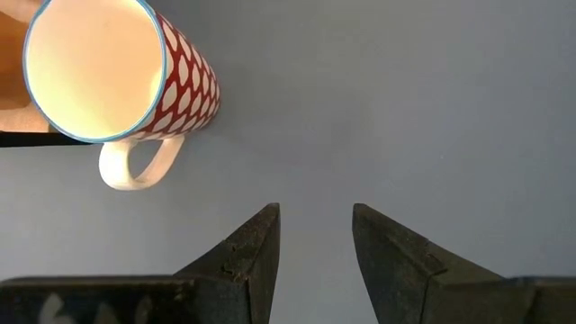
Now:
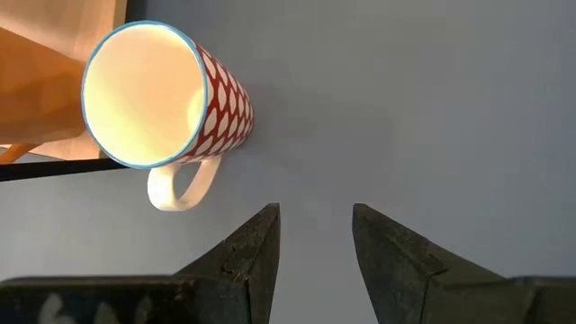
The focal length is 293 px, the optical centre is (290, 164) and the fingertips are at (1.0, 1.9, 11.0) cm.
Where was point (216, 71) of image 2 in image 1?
[177, 44]
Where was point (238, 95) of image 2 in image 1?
[203, 72]
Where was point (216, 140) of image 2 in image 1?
[176, 117]
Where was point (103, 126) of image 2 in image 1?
[50, 96]
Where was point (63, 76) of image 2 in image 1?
[8, 38]
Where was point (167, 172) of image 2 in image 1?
[122, 147]
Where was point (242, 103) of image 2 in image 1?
[207, 80]
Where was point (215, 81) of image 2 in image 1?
[176, 53]
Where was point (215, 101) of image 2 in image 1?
[175, 74]
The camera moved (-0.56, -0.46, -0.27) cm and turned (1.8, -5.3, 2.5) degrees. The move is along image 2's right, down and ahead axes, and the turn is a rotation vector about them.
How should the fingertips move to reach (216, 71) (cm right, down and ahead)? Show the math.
Same point in image 1: (177, 44)
Lens distortion: small, but there's too little parallax to triangulate reliably
Estimated depth ≈ 15.7 cm
Right of the camera = (x − centre x) × depth ÷ focal length = (216 − 290) × 15.7 ÷ 293 = -4.0 cm
Down from the camera = (y − centre y) × depth ÷ focal length = (71 − 164) × 15.7 ÷ 293 = -5.0 cm
From the fingertips = (right, down, depth) − fingertips = (-4.0, -5.0, 15.7) − (1.0, 1.9, 11.0) = (-5.0, -6.9, 4.7) cm
Between the fingers? no
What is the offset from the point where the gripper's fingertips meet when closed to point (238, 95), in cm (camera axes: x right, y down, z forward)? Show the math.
Same point in image 1: (203, 72)
Lens distortion: small
Without the rotation = (203, 72) rotated by (-1.8, 5.3, -2.5) degrees = (229, 87)
Shift in x = 229 − 238 = -9 px, too small to triangulate
Estimated depth ≈ 19.5 cm
Right of the camera = (x − centre x) × depth ÷ focal length = (238 − 290) × 19.5 ÷ 293 = -3.5 cm
Down from the camera = (y − centre y) × depth ÷ focal length = (95 − 164) × 19.5 ÷ 293 = -4.6 cm
From the fingertips = (right, down, depth) − fingertips = (-3.5, -4.6, 19.5) − (1.0, 1.9, 11.0) = (-4.5, -6.5, 8.5) cm
Between the fingers? no
